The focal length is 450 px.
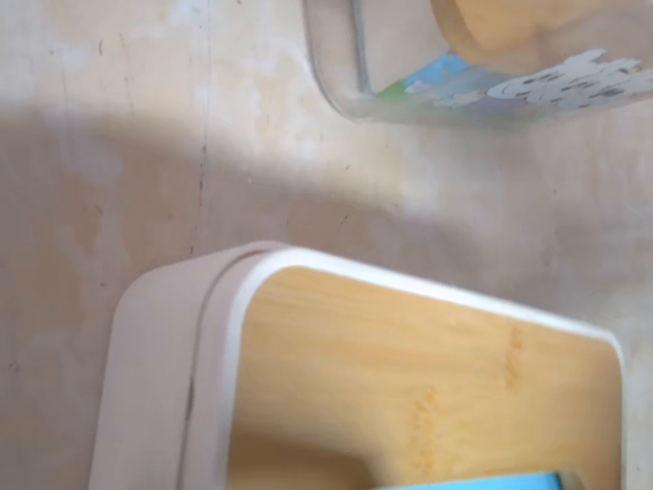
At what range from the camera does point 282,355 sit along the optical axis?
93mm

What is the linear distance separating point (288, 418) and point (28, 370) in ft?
0.245

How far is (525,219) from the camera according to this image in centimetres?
29.0

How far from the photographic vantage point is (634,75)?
0.203 m

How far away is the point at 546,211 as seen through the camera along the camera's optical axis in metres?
0.307

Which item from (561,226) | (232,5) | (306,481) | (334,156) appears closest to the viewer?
(306,481)

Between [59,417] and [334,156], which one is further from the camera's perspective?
[334,156]

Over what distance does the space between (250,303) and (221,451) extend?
1.06 inches

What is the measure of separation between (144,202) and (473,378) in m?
0.108

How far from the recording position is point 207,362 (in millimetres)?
87

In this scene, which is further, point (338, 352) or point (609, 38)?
point (609, 38)

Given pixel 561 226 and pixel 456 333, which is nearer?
pixel 456 333

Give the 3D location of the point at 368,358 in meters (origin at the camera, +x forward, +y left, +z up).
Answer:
(0.108, -0.009, -0.025)

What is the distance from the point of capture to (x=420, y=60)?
0.576 ft

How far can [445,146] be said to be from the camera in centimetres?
24.3

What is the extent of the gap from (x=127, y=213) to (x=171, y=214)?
0.047 feet

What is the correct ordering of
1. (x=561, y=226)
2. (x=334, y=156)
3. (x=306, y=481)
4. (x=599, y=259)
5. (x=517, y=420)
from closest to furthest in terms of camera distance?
(x=306, y=481), (x=517, y=420), (x=334, y=156), (x=561, y=226), (x=599, y=259)

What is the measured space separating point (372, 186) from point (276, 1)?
0.258ft

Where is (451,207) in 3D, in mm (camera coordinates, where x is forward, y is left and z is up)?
(241, -60, 16)

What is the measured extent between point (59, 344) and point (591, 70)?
0.656 ft

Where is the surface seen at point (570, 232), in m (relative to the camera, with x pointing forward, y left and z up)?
(0.327, -0.156, 0.006)

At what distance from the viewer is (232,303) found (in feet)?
0.287

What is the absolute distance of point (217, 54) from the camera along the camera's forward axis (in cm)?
16.1
